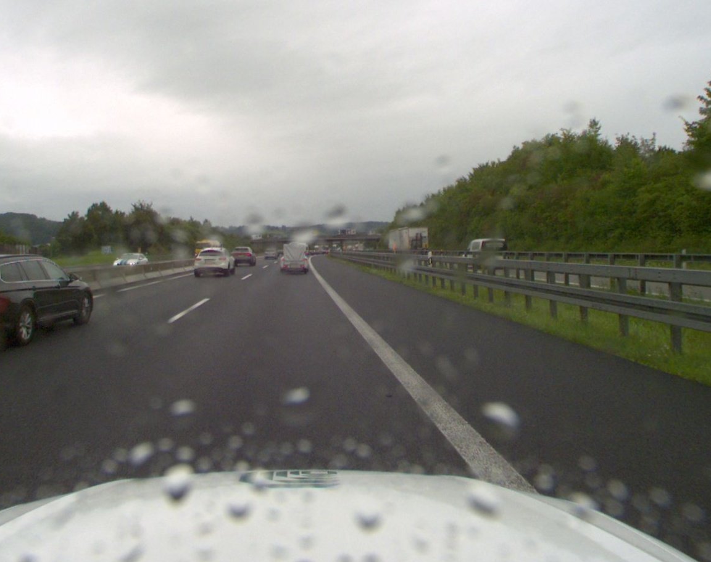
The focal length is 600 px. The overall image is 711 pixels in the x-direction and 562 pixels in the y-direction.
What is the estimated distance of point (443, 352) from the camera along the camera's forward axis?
8.80 metres

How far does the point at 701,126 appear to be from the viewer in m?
39.7

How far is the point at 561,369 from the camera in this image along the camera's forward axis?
7.71 metres

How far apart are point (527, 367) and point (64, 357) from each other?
20.4ft

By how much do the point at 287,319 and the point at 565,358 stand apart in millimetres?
5962

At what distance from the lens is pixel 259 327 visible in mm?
11172

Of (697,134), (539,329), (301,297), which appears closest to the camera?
(539,329)

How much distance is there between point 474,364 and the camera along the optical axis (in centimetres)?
797

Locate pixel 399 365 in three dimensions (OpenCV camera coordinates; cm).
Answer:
(49, 105, 781)

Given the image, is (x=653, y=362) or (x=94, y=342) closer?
(x=653, y=362)

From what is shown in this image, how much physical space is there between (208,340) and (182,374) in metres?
2.68

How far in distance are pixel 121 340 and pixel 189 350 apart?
165cm

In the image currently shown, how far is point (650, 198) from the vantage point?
39446 mm

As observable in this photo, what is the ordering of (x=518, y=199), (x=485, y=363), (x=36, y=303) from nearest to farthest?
(x=485, y=363) < (x=36, y=303) < (x=518, y=199)

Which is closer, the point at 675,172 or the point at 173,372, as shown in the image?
the point at 173,372

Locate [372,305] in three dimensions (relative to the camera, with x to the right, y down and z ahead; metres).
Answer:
(0.31, 0.61, 15.66)

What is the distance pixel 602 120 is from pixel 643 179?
63.3 ft

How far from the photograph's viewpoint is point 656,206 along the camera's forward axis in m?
39.5

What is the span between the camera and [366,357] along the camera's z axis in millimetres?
8288

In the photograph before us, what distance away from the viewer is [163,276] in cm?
3265

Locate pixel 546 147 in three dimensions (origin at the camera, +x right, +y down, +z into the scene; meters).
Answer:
(21.02, -15.10, 70.37)

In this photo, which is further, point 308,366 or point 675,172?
point 675,172

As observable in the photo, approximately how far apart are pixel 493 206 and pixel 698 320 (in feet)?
220
